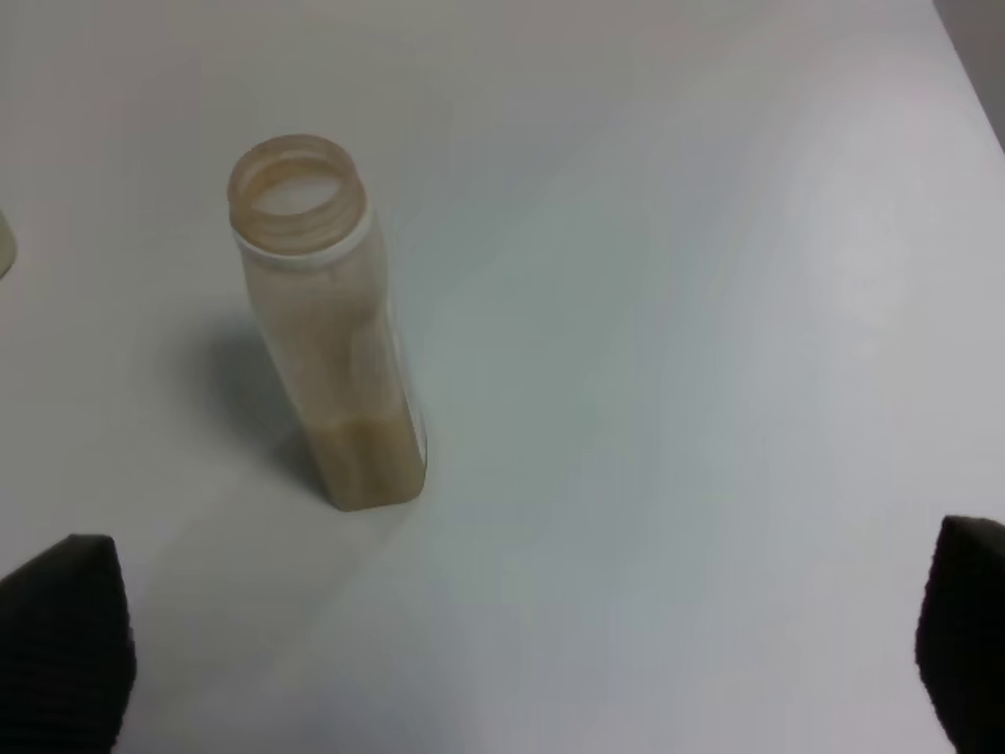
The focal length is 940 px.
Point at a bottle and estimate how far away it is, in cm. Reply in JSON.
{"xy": [330, 330], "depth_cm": 28.5}
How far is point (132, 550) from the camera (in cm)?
10.9
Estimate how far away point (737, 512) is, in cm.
37.3
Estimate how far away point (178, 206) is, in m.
0.479
